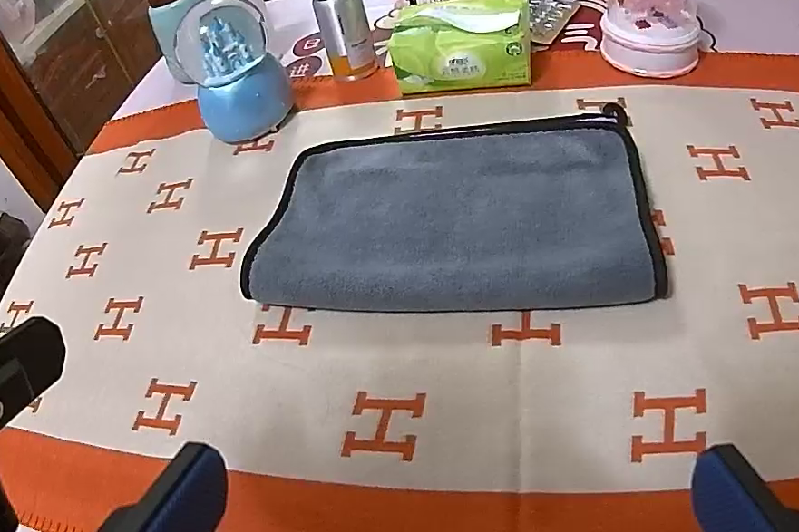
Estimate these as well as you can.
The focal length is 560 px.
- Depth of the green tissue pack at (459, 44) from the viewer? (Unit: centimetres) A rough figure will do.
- Around 49 cm.
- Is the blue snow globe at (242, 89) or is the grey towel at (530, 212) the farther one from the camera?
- The blue snow globe, it's more distant.
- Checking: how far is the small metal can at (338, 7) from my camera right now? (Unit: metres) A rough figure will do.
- Maybe 0.51 m.
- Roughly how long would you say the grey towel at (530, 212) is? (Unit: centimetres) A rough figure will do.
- I'd say 30 cm.
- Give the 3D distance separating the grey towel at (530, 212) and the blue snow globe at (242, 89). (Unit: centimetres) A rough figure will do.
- I get 31 cm.
